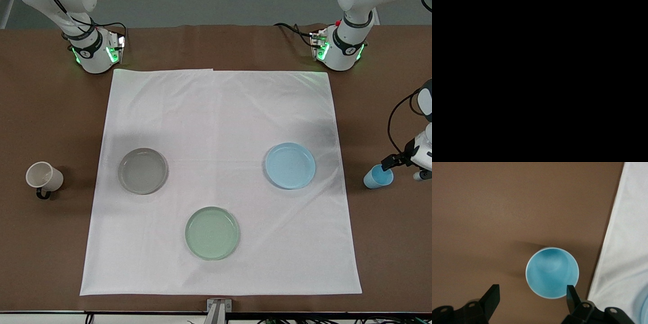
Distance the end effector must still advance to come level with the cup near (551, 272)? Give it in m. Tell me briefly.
0.104 m along the approach axis.
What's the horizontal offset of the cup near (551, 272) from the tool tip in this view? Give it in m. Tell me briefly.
0.032 m right to line up with the cup near (551, 272).
